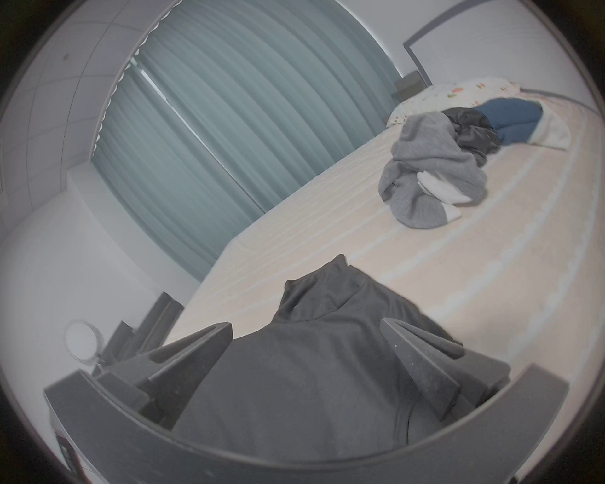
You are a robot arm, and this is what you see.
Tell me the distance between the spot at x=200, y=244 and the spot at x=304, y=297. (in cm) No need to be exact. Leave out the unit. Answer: 212
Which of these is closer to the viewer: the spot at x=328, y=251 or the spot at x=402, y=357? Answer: spot at x=402, y=357
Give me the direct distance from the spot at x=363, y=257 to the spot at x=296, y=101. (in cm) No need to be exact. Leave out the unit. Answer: 137
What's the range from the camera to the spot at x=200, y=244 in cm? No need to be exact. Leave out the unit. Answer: 192
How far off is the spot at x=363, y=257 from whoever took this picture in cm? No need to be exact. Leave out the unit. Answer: 26
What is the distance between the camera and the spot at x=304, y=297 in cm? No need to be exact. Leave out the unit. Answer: 27
